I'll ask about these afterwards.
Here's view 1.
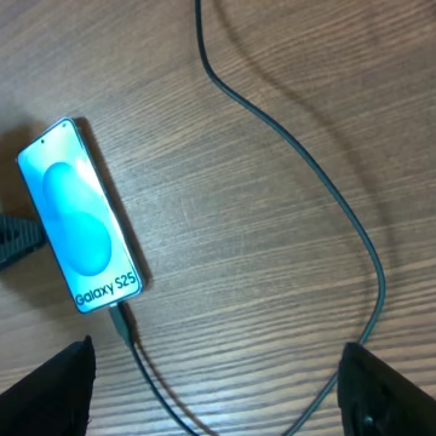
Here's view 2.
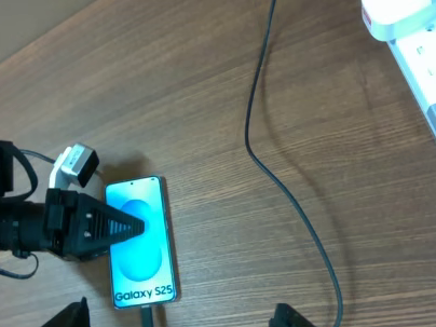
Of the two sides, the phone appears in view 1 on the left.
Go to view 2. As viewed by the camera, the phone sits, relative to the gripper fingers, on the left.
